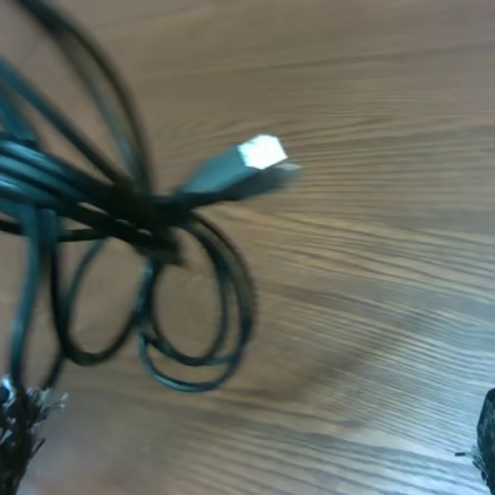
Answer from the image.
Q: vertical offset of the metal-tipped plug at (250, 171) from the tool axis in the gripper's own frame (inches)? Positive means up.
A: 1.1
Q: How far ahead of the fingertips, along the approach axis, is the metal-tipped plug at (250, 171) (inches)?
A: 3.5
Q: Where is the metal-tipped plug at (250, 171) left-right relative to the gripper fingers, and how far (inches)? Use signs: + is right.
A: -0.2
